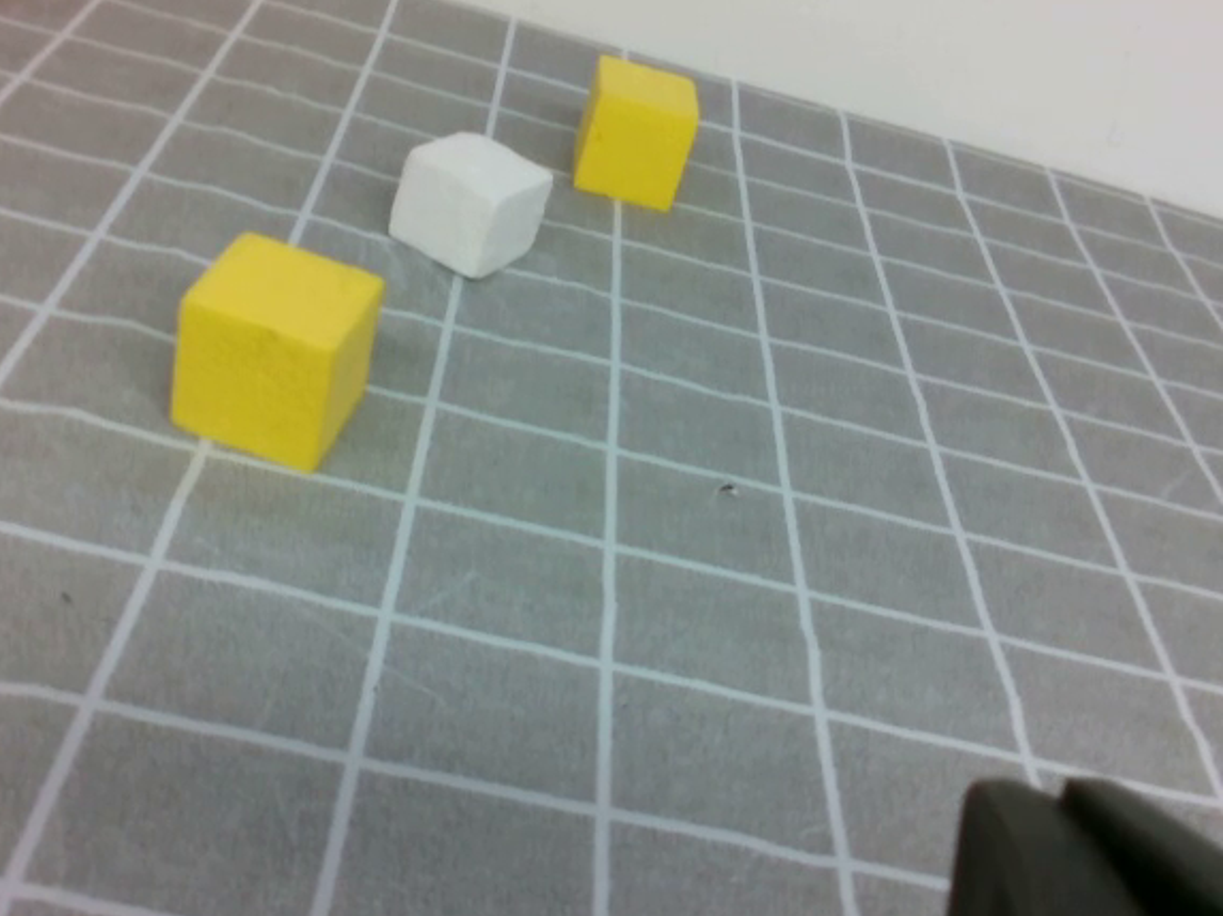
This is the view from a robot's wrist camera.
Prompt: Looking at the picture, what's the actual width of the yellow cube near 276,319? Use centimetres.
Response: ~4.6 cm

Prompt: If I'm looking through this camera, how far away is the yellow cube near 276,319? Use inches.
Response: ~11.0 in

